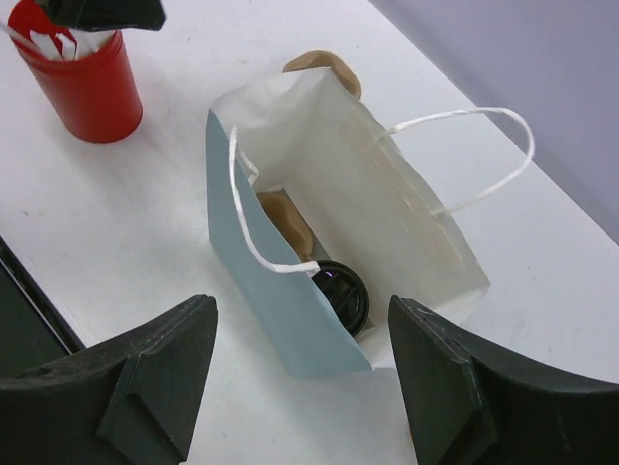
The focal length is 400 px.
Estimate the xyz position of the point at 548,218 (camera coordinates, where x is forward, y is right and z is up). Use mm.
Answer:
(645, 389, 22)

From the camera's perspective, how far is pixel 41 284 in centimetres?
45.9

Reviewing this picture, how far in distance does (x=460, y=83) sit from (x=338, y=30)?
238 millimetres

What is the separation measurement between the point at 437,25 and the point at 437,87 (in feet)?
0.35

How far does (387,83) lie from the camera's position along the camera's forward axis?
2.202 feet

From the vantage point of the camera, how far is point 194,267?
0.50 m

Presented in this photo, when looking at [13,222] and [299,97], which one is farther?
[13,222]

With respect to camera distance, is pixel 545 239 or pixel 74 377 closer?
pixel 74 377

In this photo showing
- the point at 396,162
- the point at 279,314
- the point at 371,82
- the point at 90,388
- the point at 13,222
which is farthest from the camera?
the point at 371,82

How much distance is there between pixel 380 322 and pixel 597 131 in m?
0.47

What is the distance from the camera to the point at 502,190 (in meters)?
0.65

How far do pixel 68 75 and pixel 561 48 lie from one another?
644mm

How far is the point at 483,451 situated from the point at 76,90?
1.646 ft

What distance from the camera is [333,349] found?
0.29 metres

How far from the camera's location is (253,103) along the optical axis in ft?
1.01

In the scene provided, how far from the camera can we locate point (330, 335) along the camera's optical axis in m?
0.28

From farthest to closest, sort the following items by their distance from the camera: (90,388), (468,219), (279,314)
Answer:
(468,219)
(279,314)
(90,388)

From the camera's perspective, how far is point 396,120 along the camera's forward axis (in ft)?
2.12

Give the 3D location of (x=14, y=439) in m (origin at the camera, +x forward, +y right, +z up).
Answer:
(0.051, -0.039, -0.027)

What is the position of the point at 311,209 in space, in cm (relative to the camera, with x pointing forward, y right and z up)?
(47.8, 0.2, 2.7)

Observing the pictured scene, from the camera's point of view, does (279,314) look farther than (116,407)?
Yes

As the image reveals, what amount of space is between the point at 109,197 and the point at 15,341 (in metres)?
0.20

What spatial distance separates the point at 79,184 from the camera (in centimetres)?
50.8
